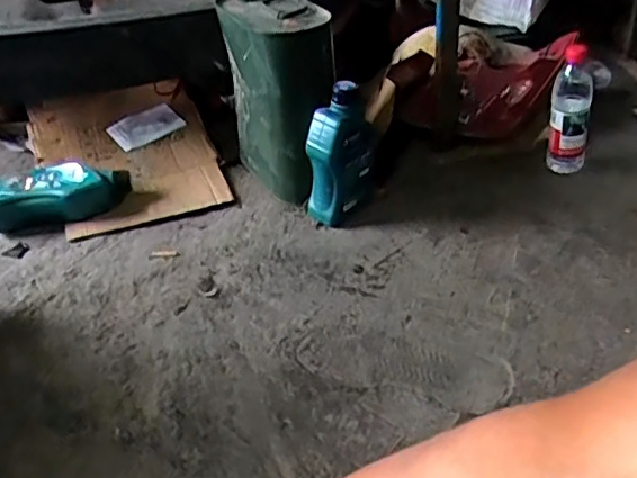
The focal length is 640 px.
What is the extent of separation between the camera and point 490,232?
1.035 m

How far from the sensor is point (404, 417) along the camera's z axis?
742mm

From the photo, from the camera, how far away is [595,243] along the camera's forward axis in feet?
3.220

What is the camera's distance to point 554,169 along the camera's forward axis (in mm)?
1184

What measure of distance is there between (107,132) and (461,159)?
2.300 feet

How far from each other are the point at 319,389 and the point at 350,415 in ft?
0.177

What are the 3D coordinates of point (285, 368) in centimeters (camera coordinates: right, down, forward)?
(-4.2, 16.3, 80.9)

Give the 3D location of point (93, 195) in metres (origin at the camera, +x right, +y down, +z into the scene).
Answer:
(-0.367, -0.072, 1.057)

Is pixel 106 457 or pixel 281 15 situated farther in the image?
pixel 281 15

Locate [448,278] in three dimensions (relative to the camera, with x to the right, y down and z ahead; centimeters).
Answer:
(19.3, 5.8, 94.9)

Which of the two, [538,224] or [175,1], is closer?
[538,224]

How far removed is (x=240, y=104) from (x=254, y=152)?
0.295 feet

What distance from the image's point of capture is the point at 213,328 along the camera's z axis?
2.891ft

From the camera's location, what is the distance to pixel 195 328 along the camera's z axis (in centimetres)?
88.0

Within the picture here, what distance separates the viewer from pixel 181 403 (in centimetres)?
77.2

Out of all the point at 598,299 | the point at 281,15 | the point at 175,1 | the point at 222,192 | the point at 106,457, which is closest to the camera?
the point at 106,457

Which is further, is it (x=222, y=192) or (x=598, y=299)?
(x=222, y=192)

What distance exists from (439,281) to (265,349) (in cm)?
28.1

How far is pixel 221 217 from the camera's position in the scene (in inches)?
42.84

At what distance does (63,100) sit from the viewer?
1313mm

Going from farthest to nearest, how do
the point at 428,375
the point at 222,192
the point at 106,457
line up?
the point at 222,192, the point at 428,375, the point at 106,457

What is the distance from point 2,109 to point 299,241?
73.2cm

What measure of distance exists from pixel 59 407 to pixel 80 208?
0.389 metres
